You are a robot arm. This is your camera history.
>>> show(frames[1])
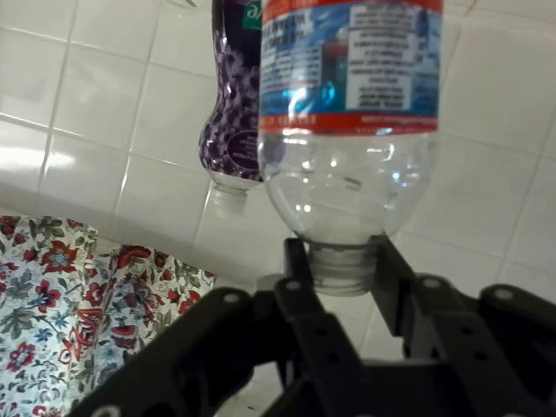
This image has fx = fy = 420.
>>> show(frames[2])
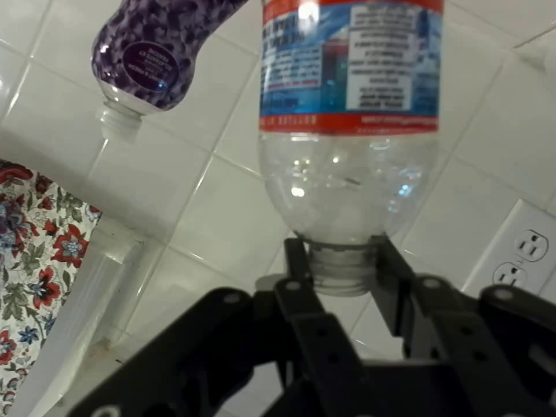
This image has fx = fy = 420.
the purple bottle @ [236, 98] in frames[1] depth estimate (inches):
11.8
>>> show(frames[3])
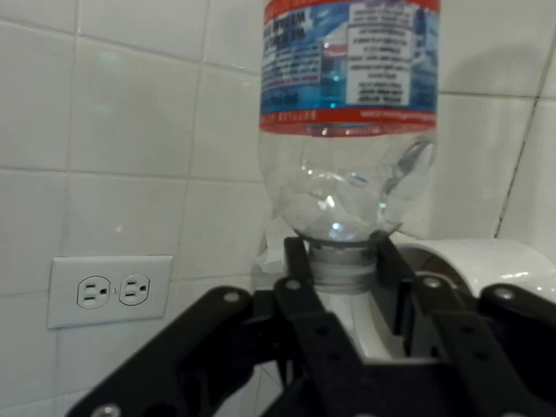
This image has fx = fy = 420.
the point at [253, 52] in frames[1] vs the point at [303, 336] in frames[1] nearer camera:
point at [303, 336] in frames[1]
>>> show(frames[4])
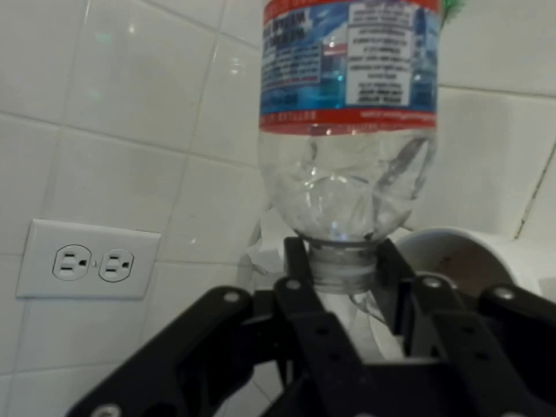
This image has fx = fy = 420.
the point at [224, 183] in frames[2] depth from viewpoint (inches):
17.5
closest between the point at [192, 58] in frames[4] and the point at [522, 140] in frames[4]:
point at [522, 140] in frames[4]
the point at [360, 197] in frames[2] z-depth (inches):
5.6
